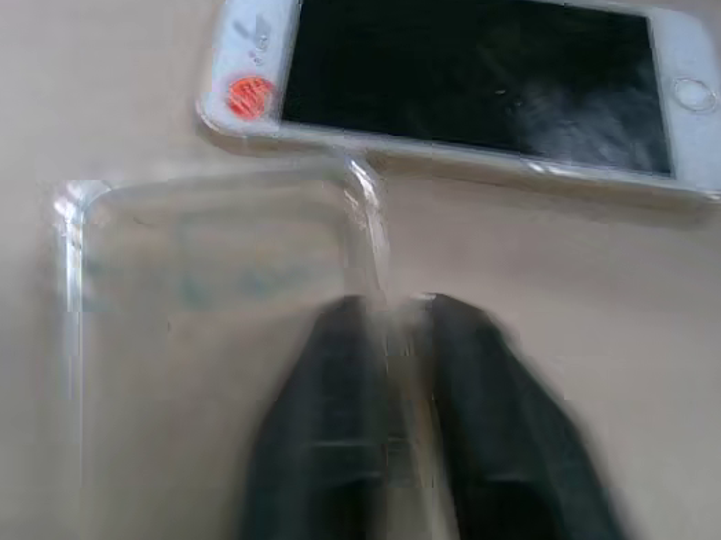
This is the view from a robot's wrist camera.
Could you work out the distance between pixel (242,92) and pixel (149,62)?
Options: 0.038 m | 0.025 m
0.025 m

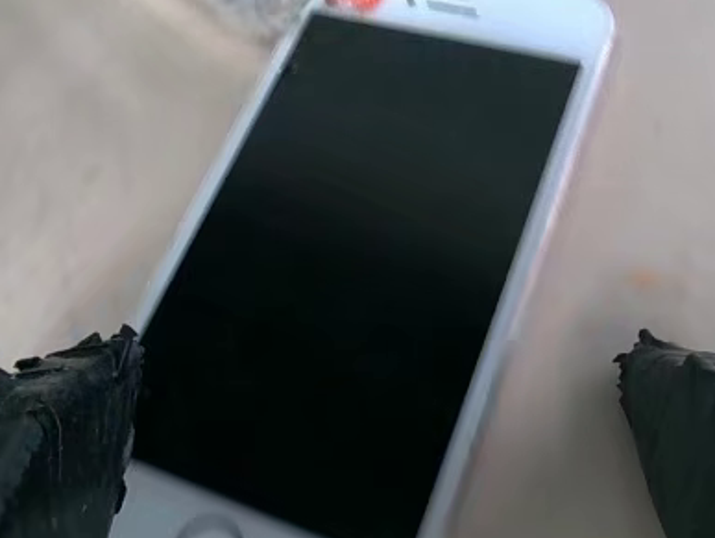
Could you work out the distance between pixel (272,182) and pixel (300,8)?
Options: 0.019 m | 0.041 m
0.041 m

